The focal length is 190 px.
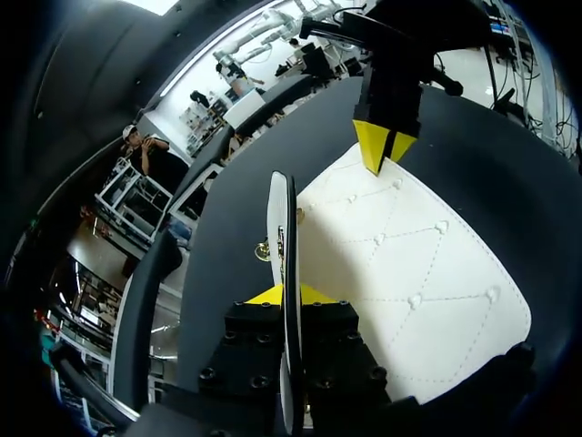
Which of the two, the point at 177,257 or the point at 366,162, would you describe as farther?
the point at 177,257

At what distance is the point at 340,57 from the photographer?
11.682 feet

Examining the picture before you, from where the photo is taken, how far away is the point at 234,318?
0.075m

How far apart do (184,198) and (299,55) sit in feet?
12.700

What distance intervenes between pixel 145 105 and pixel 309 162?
6295 millimetres

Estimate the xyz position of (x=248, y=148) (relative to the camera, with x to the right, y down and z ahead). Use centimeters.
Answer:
(-16.2, -26.0, 69.9)

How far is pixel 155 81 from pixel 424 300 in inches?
255.06

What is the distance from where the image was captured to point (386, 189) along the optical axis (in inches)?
5.01

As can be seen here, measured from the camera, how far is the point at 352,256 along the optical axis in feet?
0.388

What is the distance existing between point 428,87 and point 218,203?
621 mm

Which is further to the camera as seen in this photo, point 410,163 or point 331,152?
point 331,152

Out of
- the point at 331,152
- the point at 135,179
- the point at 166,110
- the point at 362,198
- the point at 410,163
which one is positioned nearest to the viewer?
the point at 362,198

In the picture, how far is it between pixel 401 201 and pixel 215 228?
1.392ft

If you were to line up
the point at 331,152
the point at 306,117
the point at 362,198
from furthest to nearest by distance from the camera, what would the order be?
the point at 306,117 > the point at 331,152 > the point at 362,198

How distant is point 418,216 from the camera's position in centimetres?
9.9

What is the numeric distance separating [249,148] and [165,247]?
28.94 inches

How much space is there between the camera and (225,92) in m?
4.233

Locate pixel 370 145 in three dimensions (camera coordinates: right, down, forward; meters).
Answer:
(0.058, -0.052, 0.125)

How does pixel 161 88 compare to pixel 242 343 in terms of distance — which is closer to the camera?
pixel 242 343

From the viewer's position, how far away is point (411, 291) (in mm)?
77

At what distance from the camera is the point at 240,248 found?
1.074 feet

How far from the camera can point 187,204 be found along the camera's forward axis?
1644 mm

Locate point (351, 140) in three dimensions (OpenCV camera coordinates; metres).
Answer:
(0.106, -0.132, 0.307)
